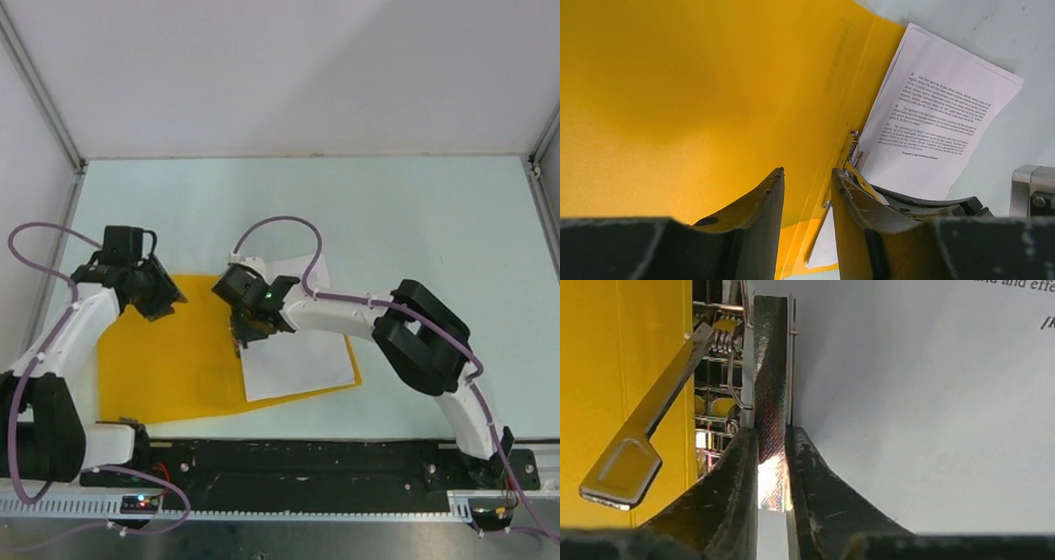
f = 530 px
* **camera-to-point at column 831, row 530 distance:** 7.9 cm
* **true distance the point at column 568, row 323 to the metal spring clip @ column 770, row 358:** 5.9 cm
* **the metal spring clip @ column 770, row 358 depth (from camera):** 13.9 cm
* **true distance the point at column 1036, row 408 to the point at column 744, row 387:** 7.5 cm
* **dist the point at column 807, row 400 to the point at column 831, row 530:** 7.0 cm
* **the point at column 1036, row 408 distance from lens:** 13.5 cm
